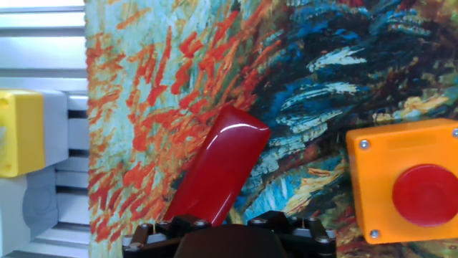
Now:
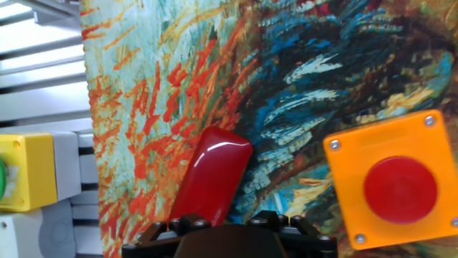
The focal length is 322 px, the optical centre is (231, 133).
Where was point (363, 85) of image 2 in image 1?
[383, 84]
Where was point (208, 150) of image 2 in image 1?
[223, 130]
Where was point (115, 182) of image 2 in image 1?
[109, 151]
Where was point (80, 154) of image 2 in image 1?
[69, 117]
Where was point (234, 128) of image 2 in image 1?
[249, 110]
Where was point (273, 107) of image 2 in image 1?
[292, 94]
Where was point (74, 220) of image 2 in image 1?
[57, 186]
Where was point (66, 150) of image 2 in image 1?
[55, 111]
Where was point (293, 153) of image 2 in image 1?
[305, 143]
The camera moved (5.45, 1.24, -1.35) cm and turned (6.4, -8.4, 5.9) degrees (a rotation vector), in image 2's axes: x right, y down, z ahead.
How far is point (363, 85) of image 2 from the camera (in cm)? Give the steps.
Match in image 1: (383, 84)
Lens distortion: small
Corrected for the turn = (383, 84) rotated by (-6.4, 8.4, -5.9) degrees = (438, 99)
Shift in x = 438 - 363 = 75 px
Pixels from centre = 438 - 231 = 207 px
Depth = (focal length * move right - pixels from centre * move ahead) / shift = (322 * 5.45 - 207 * (-1.35)) / 75 = (1754.9 - (-279.45)) / 75 = 2034.35 / 75 = 27.1 cm
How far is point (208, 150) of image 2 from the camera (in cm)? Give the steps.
Match in image 1: (223, 130)
Lens distortion: small
Corrected for the turn = (223, 130) rotated by (-6.4, 8.4, -5.9) degrees = (272, 165)
Shift in x = 272 - 208 = 64 px
Pixels from centre = 272 - 231 = 41 px
Depth = (focal length * move right - pixels from centre * move ahead) / shift = (322 * 5.45 - 41 * (-1.35)) / 64 = (1754.9 - (-55.35)) / 64 = 1810.25 / 64 = 28.3 cm
